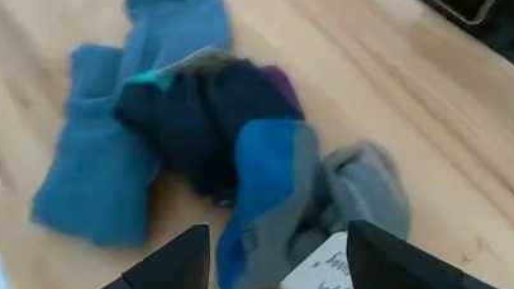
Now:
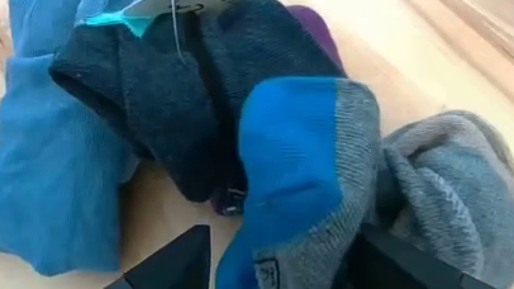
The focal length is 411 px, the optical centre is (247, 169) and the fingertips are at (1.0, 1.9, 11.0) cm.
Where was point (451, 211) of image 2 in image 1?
[356, 202]
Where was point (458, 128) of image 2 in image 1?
[364, 153]
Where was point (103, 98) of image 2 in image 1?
[145, 131]
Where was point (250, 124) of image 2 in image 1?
[241, 149]
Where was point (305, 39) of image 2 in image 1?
[274, 92]
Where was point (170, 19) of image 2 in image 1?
[185, 79]
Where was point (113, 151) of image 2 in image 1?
[143, 163]
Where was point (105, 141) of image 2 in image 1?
[138, 156]
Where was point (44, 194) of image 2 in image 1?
[96, 193]
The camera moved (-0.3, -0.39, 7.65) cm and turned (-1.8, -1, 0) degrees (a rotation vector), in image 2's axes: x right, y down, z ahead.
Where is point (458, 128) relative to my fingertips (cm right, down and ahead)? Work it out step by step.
In image 1: (364, 153)
Lens distortion: small
Without the rotation = (364, 153) rotated by (1.8, 1, 0) degrees = (372, 140)
Disparity in x = 372 - 458 = -86 px
Pixels from centre = 372 - 247 = 125 px
Depth = (focal length * move right - pixels from centre * move ahead) / disparity = (411 * (-0.3) - 125 * 7.65) / (-86) = (-123.3 - 956.25) / (-86) = -1079.55 / (-86) = 12.6 cm
Right of the camera = (x - centre x) * depth / focal length = (458 - 247) * 12.6 / 411 = 6.5 cm
Down from the camera = (y - centre y) * depth / focal length = (128 - 169) * 12.6 / 411 = -1.3 cm
From the fingertips = (right, down, depth) - fingertips = (6.5, -1.3, 12.6) - (1.0, 1.9, 11.0) = (5.5, -3.2, 1.6) cm
If I closed now, would that point be between the fingertips? no
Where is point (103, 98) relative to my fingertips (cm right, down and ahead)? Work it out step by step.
In image 1: (145, 131)
Lens distortion: small
Without the rotation = (145, 131) rotated by (1.8, 1, 0) degrees = (152, 118)
Disparity in x = 152 - 103 = 49 px
Pixels from centre = 152 - 247 = -95 px
Depth = (focal length * move right - pixels from centre * move ahead) / disparity = (411 * (-0.3) - (-95) * 7.65) / 49 = (-123.3 - (-726.75)) / 49 = 603.45 / 49 = 12.3 cm
Right of the camera = (x - centre x) * depth / focal length = (103 - 247) * 12.3 / 411 = -4.3 cm
Down from the camera = (y - centre y) * depth / focal length = (98 - 169) * 12.3 / 411 = -2.1 cm
From the fingertips = (right, down, depth) - fingertips = (-4.3, -2.1, 12.3) - (1.0, 1.9, 11.0) = (-5.3, -4.0, 1.3) cm
If I closed now, would that point be between the fingertips? no
